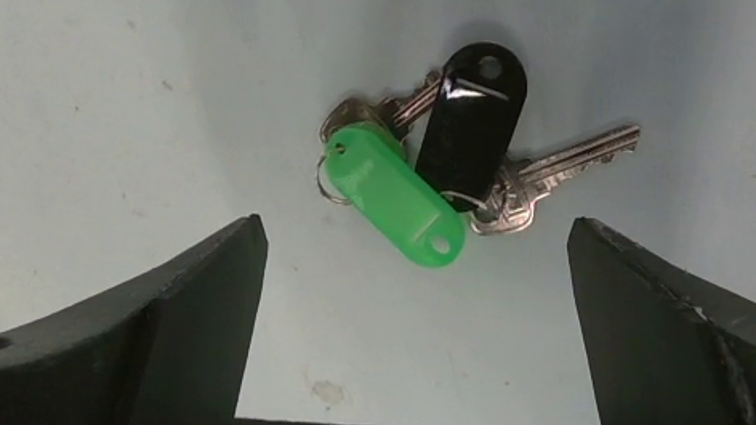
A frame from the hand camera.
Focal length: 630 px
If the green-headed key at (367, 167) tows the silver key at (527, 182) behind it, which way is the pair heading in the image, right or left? left
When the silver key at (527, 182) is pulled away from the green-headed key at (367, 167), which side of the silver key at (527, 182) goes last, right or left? left
